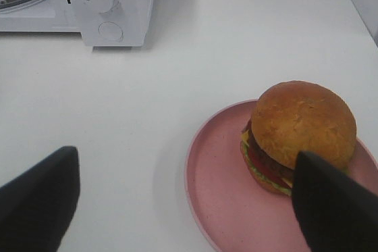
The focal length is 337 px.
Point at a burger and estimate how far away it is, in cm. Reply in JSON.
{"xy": [302, 126], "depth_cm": 29.5}
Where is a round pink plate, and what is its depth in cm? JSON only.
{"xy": [216, 188], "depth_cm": 34.9}
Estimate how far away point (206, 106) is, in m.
0.44
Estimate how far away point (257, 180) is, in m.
0.35
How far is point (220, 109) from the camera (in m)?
0.43
